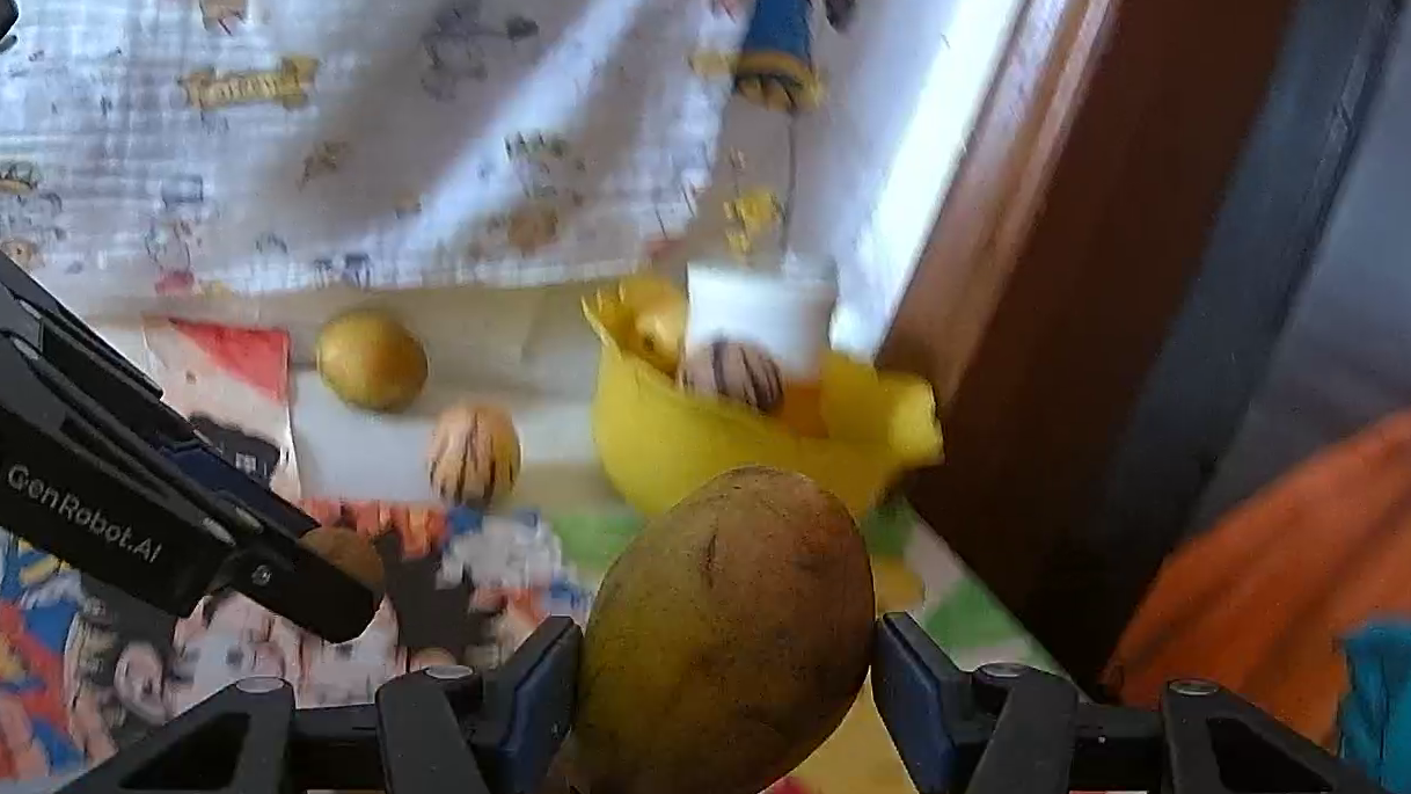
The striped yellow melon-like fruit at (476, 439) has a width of five centimetres.
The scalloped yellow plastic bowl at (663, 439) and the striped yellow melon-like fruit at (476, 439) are nine centimetres apart.
